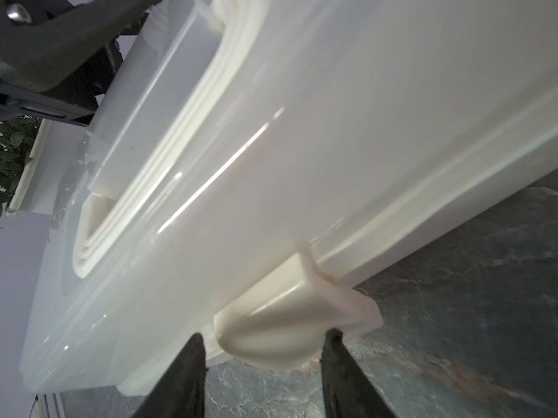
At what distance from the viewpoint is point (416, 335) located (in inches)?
5.25

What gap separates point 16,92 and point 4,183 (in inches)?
13.96

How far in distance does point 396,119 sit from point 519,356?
0.385 ft

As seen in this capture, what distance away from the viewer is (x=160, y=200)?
6.3cm

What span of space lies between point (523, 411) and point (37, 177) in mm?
493

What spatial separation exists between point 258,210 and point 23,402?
2.569 ft

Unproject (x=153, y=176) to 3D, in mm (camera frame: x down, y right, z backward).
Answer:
(-8, -33, -65)

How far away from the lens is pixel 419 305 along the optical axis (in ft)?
0.446

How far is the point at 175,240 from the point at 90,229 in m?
0.056

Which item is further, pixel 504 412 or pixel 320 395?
pixel 320 395

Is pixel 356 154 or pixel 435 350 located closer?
pixel 356 154

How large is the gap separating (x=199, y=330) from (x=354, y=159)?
87mm

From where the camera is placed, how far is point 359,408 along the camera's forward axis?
6.4cm

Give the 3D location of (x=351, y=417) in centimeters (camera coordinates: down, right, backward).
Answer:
(5.0, 1.8, -6.8)

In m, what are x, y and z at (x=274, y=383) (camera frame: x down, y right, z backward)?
(0.110, -0.004, -0.175)

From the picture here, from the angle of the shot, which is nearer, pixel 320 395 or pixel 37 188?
pixel 320 395

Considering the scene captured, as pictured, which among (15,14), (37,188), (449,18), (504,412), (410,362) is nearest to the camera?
(449,18)

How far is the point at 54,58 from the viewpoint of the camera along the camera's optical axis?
0.076 m

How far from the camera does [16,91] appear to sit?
3.25 inches

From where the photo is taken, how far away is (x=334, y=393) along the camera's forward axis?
80mm

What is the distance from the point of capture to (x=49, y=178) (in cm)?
33.8

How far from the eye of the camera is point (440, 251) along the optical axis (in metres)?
0.136

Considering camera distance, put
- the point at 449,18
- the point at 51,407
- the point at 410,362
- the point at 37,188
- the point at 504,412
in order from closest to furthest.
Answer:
the point at 449,18
the point at 504,412
the point at 410,362
the point at 37,188
the point at 51,407
